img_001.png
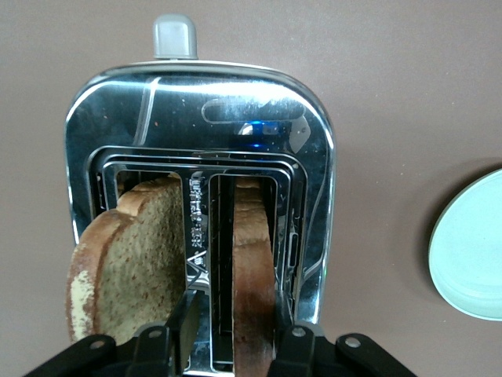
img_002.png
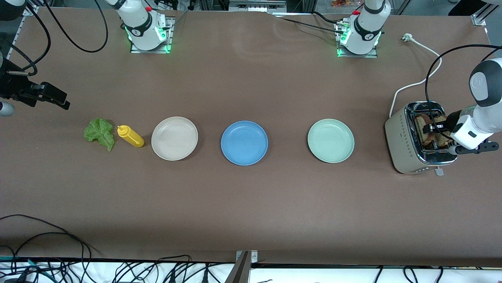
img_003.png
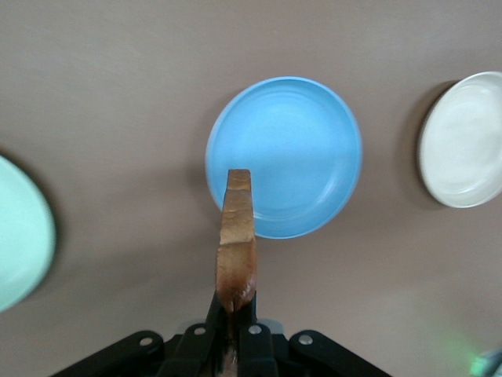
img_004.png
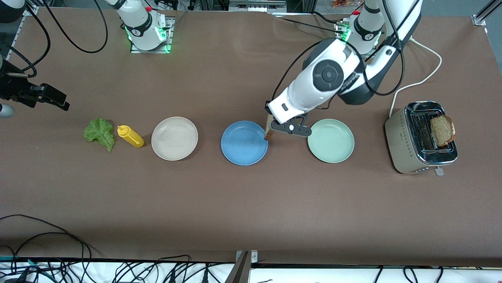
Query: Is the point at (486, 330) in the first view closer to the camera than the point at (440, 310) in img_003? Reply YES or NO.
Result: YES
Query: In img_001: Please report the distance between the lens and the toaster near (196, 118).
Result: 15.1 cm
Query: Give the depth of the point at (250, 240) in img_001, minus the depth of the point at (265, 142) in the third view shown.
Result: -23.0 cm
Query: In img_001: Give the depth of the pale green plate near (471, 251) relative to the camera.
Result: 36.3 cm
